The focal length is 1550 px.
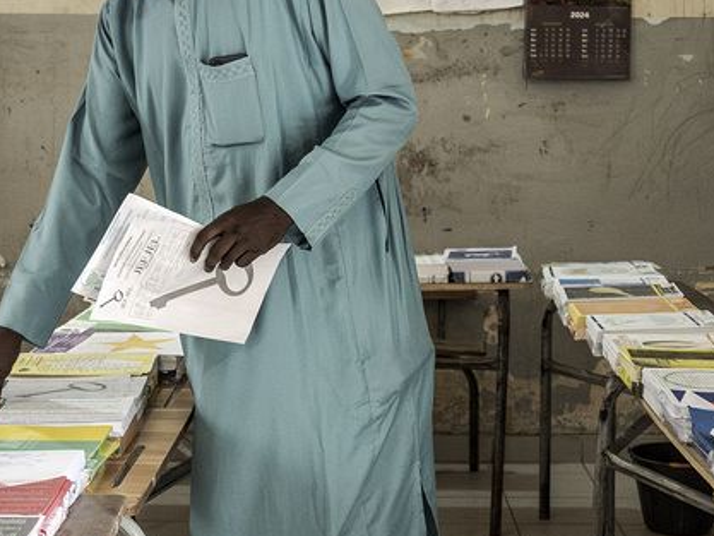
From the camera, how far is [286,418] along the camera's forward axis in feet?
8.59

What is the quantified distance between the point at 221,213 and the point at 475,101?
307 centimetres

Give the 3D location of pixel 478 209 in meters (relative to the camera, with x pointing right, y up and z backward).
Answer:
(0.44, 0.21, -5.59)

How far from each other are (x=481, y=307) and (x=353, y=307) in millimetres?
3128

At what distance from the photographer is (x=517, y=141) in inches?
218

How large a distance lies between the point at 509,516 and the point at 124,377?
2262 mm

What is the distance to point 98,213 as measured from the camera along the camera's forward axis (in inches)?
111

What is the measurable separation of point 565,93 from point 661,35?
39 centimetres

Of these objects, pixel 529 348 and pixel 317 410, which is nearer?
pixel 317 410

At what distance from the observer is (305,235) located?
2424 millimetres

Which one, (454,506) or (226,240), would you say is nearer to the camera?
(226,240)

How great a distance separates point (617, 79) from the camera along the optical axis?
216 inches

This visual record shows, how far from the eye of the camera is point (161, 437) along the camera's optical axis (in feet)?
9.11

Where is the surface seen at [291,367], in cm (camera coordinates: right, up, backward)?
(-11, -17, -261)

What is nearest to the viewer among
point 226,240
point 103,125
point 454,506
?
point 226,240

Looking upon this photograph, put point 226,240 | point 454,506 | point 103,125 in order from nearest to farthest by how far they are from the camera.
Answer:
point 226,240 < point 103,125 < point 454,506

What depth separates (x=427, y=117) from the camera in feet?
18.2

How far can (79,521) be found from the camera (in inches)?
88.1

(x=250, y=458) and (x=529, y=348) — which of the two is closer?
(x=250, y=458)

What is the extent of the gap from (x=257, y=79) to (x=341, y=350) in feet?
1.55

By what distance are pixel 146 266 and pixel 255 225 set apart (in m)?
0.19

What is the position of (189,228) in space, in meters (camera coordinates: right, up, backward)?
(-0.26, 0.06, -2.43)

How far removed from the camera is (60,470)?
230 cm
